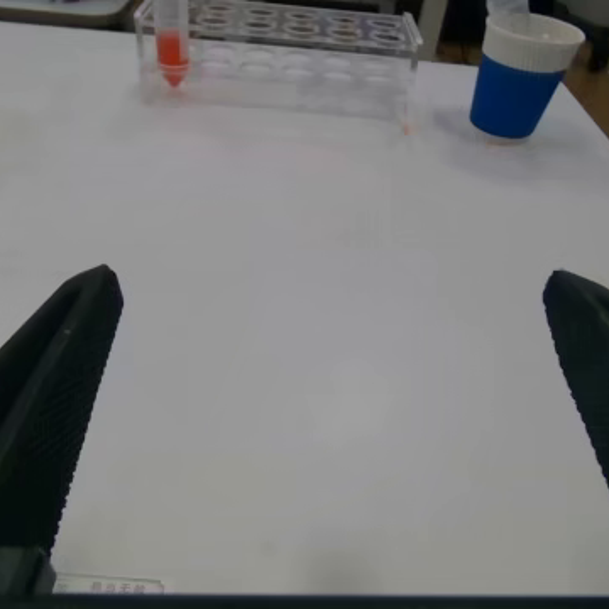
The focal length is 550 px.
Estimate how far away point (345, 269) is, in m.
0.350
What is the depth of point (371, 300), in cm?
33.2
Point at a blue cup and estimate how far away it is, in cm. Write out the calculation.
Position in the image: (530, 43)
Edges: (480, 69), (558, 83)
Span in the image = √((558 - 480)² + (83 - 69)²) = 79 px
Physical span ≈ 6.4 cm
Distance = focal length × physical span / span in the image = 550 × 6.4 / 79 = 44.6 cm
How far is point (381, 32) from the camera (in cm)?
48.2
